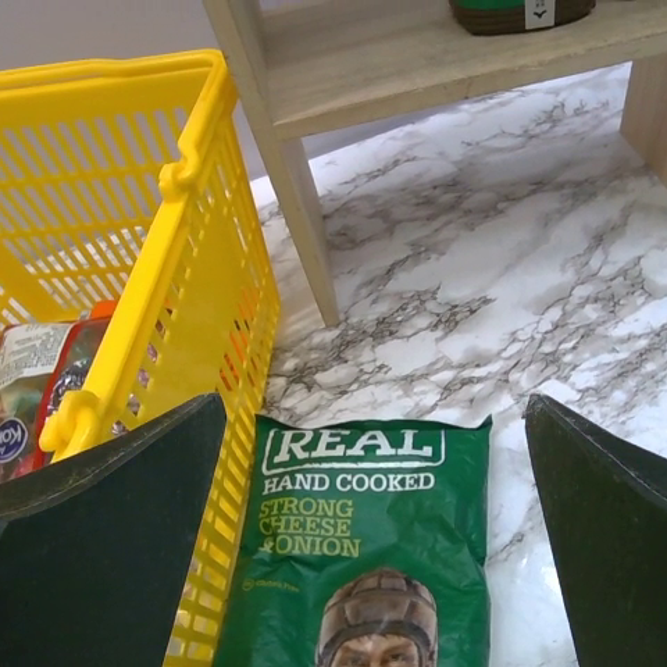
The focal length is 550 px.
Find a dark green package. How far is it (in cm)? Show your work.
Pixel: (359, 573)
Edges: (241, 541), (485, 543)
Apparent size = sqrt((485 - 241)^2 + (543 - 541)^2) = 244 px
True size ≈ 16.5 cm
Depth = focal length * true size / apparent size = 550 * 16.5 / 244 = 37.2 cm
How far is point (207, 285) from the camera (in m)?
0.348
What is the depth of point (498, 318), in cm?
50.7
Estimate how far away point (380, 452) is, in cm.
38.8
